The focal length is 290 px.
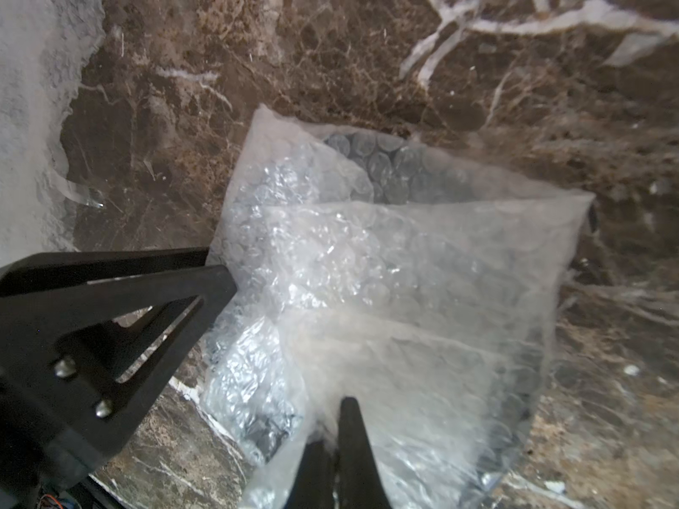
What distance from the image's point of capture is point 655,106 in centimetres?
9.5

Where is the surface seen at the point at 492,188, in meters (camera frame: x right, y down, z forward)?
(0.061, -0.025, 0.115)

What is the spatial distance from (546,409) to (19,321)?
19.4cm

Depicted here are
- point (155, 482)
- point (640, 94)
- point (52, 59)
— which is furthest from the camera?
point (155, 482)

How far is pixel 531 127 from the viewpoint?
0.354ft

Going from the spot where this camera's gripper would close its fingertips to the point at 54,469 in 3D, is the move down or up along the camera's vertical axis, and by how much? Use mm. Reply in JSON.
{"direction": "down", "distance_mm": 21}

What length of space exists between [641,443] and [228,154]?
0.221 m

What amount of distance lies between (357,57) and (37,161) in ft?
0.869

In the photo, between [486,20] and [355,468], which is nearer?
[355,468]

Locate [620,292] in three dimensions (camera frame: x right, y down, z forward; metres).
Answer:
(0.104, 0.013, 0.106)

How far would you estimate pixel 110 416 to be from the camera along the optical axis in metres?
0.109

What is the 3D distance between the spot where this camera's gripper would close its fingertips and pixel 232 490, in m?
0.174

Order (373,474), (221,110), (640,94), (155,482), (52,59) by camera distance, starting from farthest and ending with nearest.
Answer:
(155,482) → (52,59) → (221,110) → (640,94) → (373,474)

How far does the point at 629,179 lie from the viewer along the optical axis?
10.0cm

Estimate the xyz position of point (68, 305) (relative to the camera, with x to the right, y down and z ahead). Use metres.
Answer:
(-0.092, 0.016, 0.096)

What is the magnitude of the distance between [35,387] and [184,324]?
0.158 feet

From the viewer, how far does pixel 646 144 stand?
97 mm

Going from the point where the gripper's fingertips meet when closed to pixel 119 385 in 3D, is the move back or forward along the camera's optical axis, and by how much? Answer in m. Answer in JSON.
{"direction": "forward", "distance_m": 0.023}

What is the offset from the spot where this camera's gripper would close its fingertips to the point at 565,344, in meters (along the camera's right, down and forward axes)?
(0.091, -0.016, 0.020)

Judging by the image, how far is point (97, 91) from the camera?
190 millimetres

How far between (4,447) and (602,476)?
0.220 meters

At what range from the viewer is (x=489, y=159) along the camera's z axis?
11.4cm

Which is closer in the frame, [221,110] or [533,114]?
[533,114]

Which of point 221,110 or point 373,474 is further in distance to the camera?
point 221,110

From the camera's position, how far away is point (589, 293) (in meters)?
0.110

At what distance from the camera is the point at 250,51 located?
5.69 inches

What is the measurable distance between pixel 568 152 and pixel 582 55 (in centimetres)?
3.0
